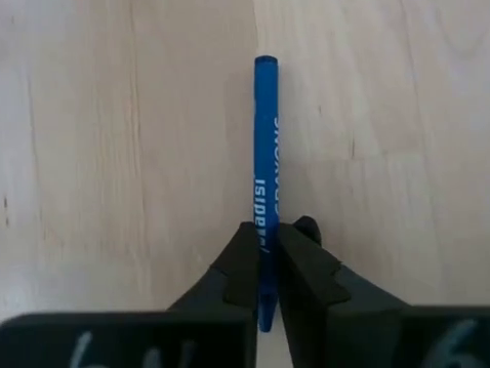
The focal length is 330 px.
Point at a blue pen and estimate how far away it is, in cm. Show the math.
Location: (267, 154)
Edge pixels: (266, 55), (266, 331)
Span in the image = 331 − 55 = 276 px
Actual span ≈ 8.1 cm
Depth = focal length × actual span / span in the image = 330 × 8.1 / 276 = 9.7 cm
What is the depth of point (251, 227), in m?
0.101
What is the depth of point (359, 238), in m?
0.095
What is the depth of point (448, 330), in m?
0.034
